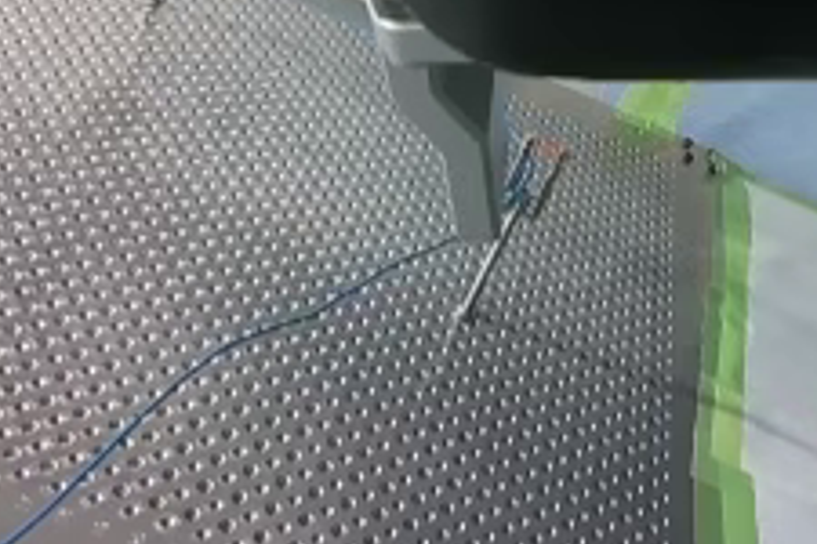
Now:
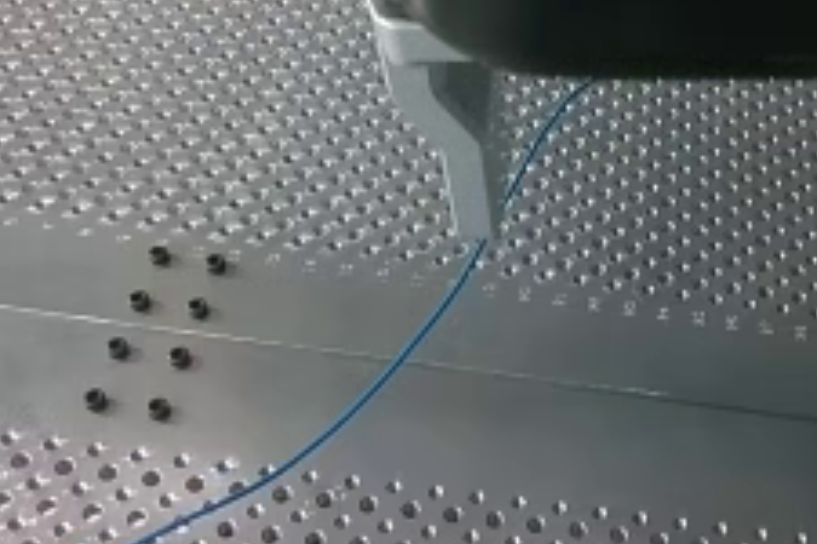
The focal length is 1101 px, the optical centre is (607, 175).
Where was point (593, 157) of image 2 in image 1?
[262, 406]
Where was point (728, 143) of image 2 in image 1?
[405, 417]
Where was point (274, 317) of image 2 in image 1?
out of view
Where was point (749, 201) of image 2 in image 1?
[408, 481]
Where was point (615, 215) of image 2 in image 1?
[263, 472]
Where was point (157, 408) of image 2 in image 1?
out of view
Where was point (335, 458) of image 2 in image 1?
out of view
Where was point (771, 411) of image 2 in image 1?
out of view
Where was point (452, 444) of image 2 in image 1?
out of view
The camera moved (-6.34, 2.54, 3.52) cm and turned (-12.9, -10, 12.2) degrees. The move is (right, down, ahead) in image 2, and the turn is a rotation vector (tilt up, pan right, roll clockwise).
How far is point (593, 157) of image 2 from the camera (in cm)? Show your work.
Same point in image 1: (262, 406)
Lens distortion: small
Corrected for the turn = (262, 406) rotated by (12.9, 10, -12.2) degrees = (497, 196)
Parallax in x = 497 - 593 = -96 px
Pixels from centre = 497 - 607 = -110 px
Depth = (focal length × move right - pixels from centre × move ahead) / parallax = (1101 × (-6.34) - (-110) × 3.52) / (-96) = (-6980.34 - (-387.2)) / (-96) = -6593.14 / (-96) = 68.7 cm
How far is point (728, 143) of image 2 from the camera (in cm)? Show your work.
Same point in image 1: (405, 417)
Lens distortion: small
Corrected for the turn = (405, 417) rotated by (12.9, 10, -12.2) degrees = (629, 181)
Parallax in x = 629 - 728 = -99 px
Pixels from centre = 629 - 607 = 22 px
Depth = (focal length × move right - pixels from centre × move ahead) / parallax = (1101 × (-6.34) - 22 × 3.52) / (-99) = (-6980.34 - 77.44) / (-99) = -7057.78 / (-99) = 71.3 cm
